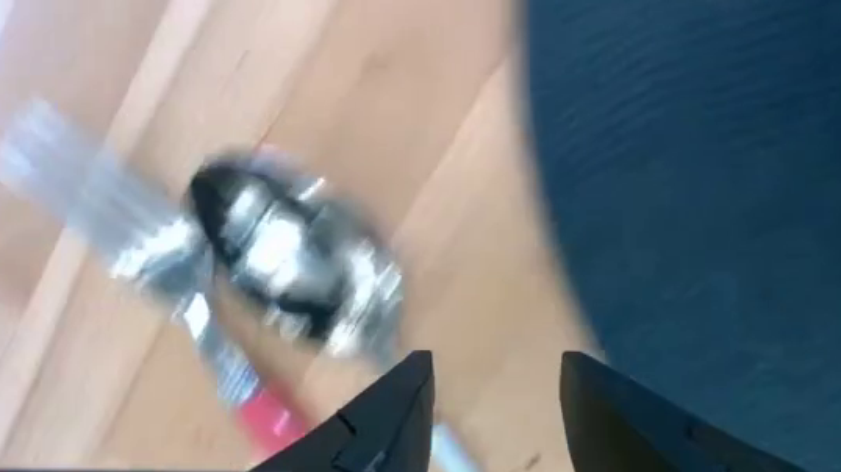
1. Find the left/right offset of the fork at pixel [78, 172] relative to the tips of the gripper. Reply in plain English.
12.1 centimeters left or so.
2. Estimate how much forward motion is left before the fingertips come level with the spoon at pixel [297, 268]. Reply in plain English.
That'd be 4.2 centimeters.
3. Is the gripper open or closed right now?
It's open.
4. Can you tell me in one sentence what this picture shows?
A blurry close-up shows a fork and a spoon lying side by side on a light wooden surface, with a large dark blue item to the right and two dark gripper fingers at the bottom edge.
5. how far till the fingertips are even with the fork at pixel [78, 172]
Reply in plain English.
That'd be 6.2 centimeters.
6. The spoon at pixel [297, 268]: left or right of the hand? Reply in plain English.
Left, judging by the image.
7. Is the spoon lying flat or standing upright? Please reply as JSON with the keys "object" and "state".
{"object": "spoon", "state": "lying flat"}
